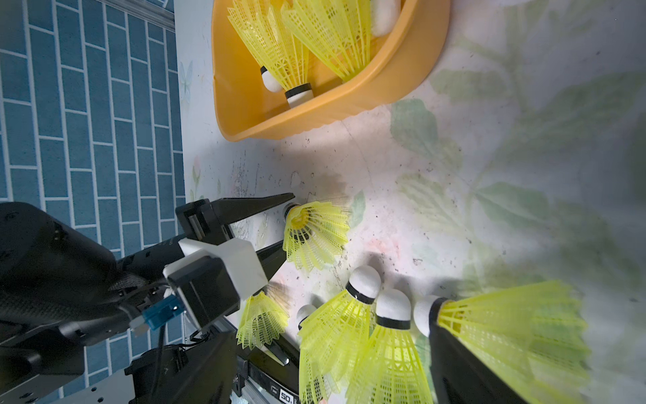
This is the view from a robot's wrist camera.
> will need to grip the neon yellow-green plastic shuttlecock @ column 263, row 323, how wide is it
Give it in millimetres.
about 58 mm
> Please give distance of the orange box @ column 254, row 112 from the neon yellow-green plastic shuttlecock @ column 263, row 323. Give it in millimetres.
about 256 mm
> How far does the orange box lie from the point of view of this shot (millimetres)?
about 291 mm
